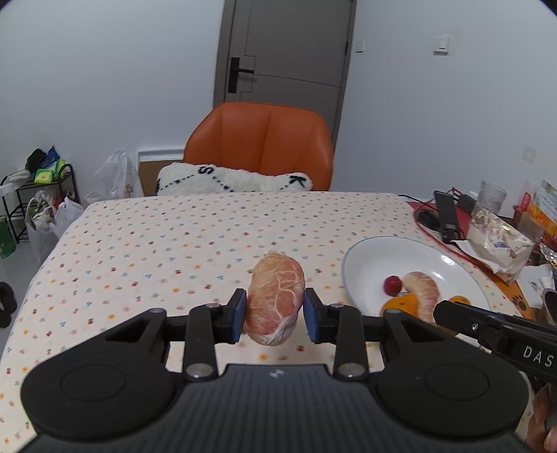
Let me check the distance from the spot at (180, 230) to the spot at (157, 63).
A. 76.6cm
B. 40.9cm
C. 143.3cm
C.
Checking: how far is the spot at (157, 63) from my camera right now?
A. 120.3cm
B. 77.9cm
A.
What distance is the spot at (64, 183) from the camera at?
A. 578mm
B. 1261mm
B.
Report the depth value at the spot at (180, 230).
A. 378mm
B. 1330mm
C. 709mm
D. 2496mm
A.
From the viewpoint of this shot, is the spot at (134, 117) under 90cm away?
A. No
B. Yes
A.
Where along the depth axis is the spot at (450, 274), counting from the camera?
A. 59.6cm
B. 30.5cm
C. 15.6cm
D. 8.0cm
B.
